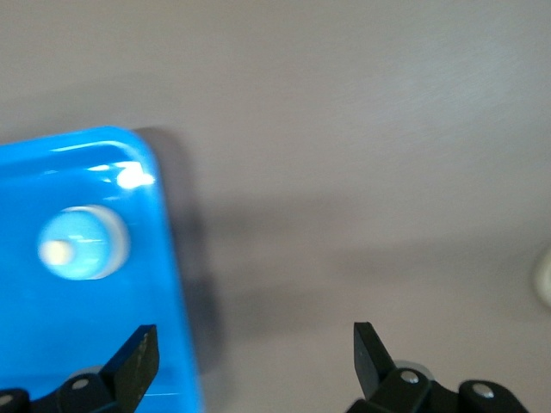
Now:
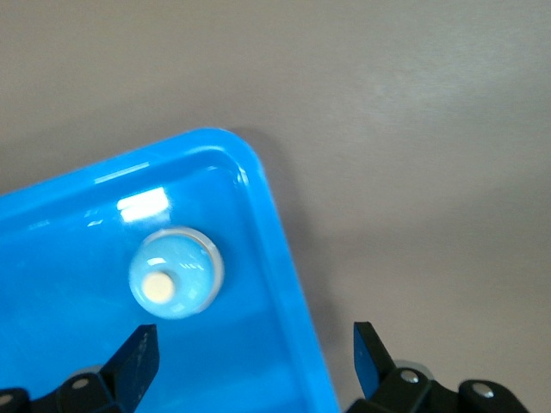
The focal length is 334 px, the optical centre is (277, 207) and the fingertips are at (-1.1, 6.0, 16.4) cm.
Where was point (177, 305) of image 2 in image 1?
[74, 270]
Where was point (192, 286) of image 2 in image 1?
[89, 256]
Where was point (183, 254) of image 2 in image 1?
[87, 228]
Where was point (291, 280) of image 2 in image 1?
[169, 264]
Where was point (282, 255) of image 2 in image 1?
[167, 244]
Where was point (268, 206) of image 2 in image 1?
[155, 199]
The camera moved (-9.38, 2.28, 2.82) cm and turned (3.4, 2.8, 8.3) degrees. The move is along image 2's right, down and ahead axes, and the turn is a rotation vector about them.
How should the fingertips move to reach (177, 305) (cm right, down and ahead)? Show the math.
Same point in image 1: (74, 270)
Lens distortion: small
Corrected for the turn = (74, 270) rotated by (-3.4, -2.8, -8.3) degrees = (61, 324)
Disparity in x = 61 − 177 = -116 px
Pixels from centre = 61 − 277 = -216 px
Depth = (focal length × move right − pixels from centre × move ahead) ÷ disparity = (334 × (-9.38) − (-216) × 2.82) ÷ (-116) = (-3132.92 − (-609.12)) ÷ (-116) = -2523.8 ÷ (-116) = 21.8 cm
Right of the camera = (x − centre x) × depth ÷ focal length = (177 − 277) × 21.8 ÷ 334 = -6.5 cm
Down from the camera = (y − centre y) × depth ÷ focal length = (305 − 207) × 21.8 ÷ 334 = 6.4 cm
Offset = (right, down, depth) − fingertips = (-6.5, 6.4, 21.8) − (-1.1, 6.0, 16.4) = (-5.4, 0.4, 5.4) cm
Between the fingers? no
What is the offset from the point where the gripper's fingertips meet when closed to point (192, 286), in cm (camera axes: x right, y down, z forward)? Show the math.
Same point in image 1: (89, 256)
Lens distortion: small
Corrected for the turn = (89, 256) rotated by (-3.4, -2.8, -8.3) degrees = (75, 307)
Disparity in x = 75 − 192 = -117 px
Pixels from centre = 75 − 277 = -202 px
Depth = (focal length × move right − pixels from centre × move ahead) ÷ disparity = (334 × (-9.38) − (-202) × 2.82) ÷ (-117) = (-3132.92 − (-569.64)) ÷ (-117) = -2563.28 ÷ (-117) = 21.9 cm
Right of the camera = (x − centre x) × depth ÷ focal length = (192 − 277) × 21.9 ÷ 334 = -5.6 cm
Down from the camera = (y − centre y) × depth ÷ focal length = (286 − 207) × 21.9 ÷ 334 = 5.2 cm
Offset = (right, down, depth) − fingertips = (-5.6, 5.2, 21.9) − (-1.1, 6.0, 16.4) = (-4.5, -0.8, 5.5) cm
Between the fingers? no
